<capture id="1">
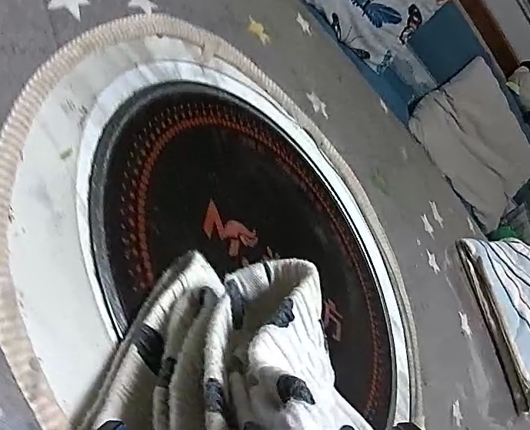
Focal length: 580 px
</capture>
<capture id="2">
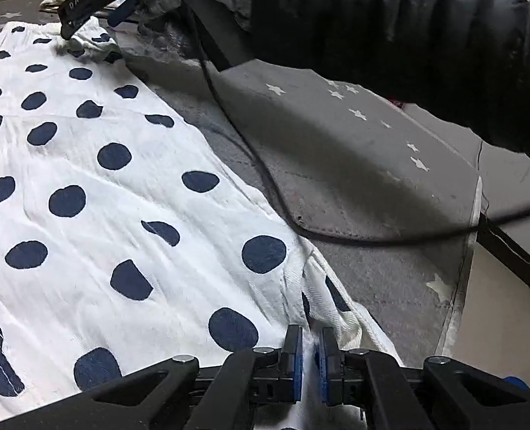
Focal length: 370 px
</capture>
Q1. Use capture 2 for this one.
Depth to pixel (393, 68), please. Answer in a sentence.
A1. Its depth is about 23.3 cm.

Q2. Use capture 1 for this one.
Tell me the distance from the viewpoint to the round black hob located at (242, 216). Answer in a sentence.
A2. I'd estimate 31.1 cm.

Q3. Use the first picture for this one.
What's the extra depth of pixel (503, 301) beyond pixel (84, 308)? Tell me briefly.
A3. by 39.1 cm

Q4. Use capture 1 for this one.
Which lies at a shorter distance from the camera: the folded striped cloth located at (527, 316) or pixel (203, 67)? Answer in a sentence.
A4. It's pixel (203, 67).

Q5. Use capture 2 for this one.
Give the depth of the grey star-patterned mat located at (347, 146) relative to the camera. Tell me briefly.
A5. About 35.7 cm.

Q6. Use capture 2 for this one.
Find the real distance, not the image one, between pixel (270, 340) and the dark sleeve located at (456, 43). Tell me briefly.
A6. About 21.3 cm apart.

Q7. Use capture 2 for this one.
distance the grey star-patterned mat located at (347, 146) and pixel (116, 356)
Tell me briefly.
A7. Somewhere around 29.4 cm.

